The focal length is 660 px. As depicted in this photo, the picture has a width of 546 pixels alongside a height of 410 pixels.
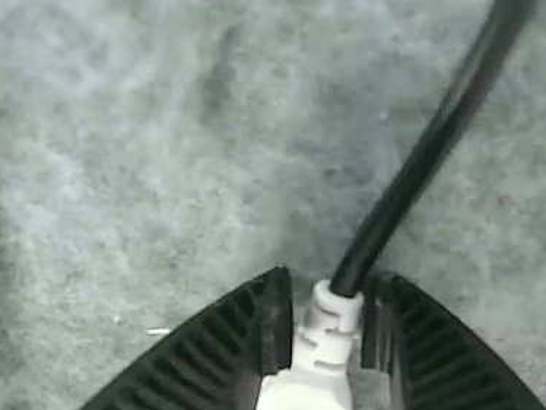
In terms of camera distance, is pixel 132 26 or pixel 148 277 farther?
pixel 148 277

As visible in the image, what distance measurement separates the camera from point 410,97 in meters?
0.103

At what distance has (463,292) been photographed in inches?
4.72

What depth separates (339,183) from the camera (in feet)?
0.368

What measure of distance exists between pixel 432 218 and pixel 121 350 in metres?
0.068

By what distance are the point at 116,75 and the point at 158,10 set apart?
0.013m

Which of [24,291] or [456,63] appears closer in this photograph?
[456,63]

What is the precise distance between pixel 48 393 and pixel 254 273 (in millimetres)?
55

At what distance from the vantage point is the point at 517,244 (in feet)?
0.371

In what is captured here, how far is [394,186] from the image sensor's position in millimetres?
110

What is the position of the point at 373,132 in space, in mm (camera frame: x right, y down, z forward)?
(16, -12, 107)

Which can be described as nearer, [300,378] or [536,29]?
[536,29]

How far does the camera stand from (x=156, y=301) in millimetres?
129

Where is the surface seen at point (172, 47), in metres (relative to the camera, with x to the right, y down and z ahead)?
(-0.015, -0.025, 0.104)

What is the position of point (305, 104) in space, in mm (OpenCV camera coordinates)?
(5, -16, 106)

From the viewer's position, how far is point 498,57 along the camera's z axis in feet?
0.321

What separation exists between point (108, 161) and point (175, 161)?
1.1 cm

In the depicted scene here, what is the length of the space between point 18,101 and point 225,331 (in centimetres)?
5.0

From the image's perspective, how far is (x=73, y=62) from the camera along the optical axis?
107mm

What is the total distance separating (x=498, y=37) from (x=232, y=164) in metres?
0.048

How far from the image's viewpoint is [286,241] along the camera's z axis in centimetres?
11.9
